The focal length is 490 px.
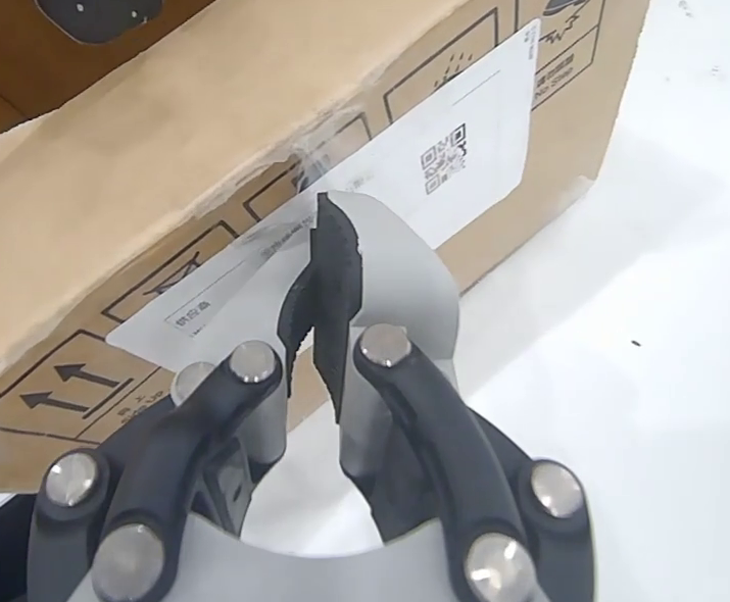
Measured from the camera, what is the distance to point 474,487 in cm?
7.0

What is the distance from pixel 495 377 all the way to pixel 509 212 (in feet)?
0.25

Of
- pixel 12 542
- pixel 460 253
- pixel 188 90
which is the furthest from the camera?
pixel 12 542

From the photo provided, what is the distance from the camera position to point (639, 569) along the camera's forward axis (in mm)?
197

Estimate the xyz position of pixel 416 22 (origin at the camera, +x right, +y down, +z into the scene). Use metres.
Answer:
(0.010, -0.057, 0.096)

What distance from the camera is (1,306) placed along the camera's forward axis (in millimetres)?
102

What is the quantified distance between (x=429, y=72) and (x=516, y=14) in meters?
0.03

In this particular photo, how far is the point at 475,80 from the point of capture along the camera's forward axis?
0.389 feet

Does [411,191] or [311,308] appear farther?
[411,191]

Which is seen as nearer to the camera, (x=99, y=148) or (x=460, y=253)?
(x=99, y=148)

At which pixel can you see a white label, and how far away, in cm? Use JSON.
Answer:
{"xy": [447, 150], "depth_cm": 13.4}

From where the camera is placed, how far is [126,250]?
96 millimetres

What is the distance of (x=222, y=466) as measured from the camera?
7.8 centimetres

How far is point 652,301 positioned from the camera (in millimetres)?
223

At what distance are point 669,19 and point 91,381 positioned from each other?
0.33 meters

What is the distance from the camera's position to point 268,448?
3.49 inches

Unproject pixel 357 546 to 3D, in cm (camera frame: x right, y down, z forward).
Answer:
(-0.5, 10.4, 22.0)

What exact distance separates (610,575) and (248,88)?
0.21 meters
